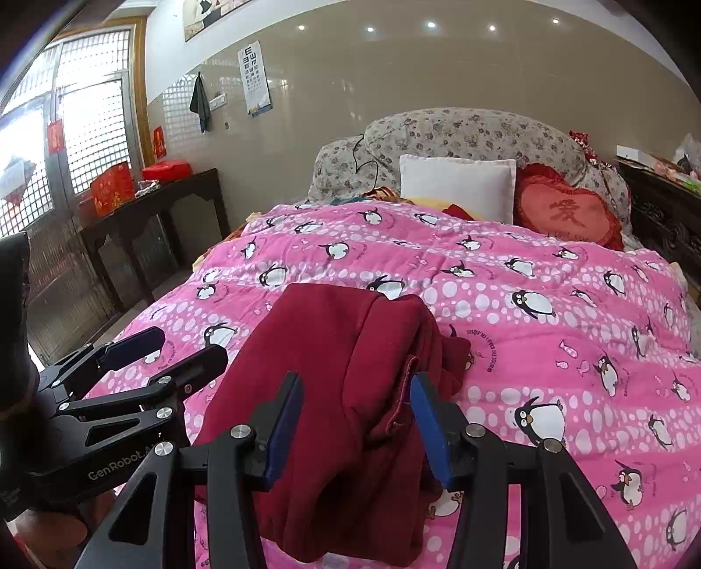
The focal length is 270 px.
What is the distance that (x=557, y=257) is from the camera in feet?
1.186

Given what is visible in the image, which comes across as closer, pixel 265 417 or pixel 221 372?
pixel 265 417

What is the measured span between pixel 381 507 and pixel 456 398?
0.127 meters

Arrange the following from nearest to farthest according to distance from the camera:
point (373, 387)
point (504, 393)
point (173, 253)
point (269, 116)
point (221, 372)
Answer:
point (221, 372) → point (373, 387) → point (504, 393) → point (269, 116) → point (173, 253)

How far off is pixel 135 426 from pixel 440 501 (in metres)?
0.190

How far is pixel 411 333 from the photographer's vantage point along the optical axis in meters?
0.213

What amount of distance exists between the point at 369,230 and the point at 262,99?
1.377 metres

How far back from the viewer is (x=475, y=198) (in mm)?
702

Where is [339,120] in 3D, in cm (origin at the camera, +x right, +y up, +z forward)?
(-6.1, 93.3, 108.7)

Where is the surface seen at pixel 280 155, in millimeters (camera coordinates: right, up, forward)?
(-409, 882, 1319)

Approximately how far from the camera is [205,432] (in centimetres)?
18.4

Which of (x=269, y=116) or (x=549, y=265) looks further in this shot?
(x=269, y=116)

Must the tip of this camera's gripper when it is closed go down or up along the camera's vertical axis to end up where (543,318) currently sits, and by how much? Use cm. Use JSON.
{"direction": "up", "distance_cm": 2.8}

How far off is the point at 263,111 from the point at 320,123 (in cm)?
40.5

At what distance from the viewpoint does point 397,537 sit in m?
0.109

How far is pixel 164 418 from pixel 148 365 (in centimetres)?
29.7

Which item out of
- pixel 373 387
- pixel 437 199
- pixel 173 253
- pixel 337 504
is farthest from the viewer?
pixel 173 253

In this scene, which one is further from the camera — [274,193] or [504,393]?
[274,193]

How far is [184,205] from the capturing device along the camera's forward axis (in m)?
1.776

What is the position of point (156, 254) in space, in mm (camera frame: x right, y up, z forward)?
(-1791, 512, 1973)

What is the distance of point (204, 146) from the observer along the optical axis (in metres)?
1.440

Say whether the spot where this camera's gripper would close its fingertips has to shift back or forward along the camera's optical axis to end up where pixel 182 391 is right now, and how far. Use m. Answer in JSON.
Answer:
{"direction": "back", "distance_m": 0.022}

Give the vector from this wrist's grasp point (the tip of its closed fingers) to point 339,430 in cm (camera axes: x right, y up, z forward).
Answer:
(-0.9, -3.4, 1.8)

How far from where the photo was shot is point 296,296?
0.962 ft

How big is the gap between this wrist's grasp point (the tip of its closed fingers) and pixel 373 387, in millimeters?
58

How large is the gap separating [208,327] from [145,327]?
0.144 m

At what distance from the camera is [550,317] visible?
0.233m
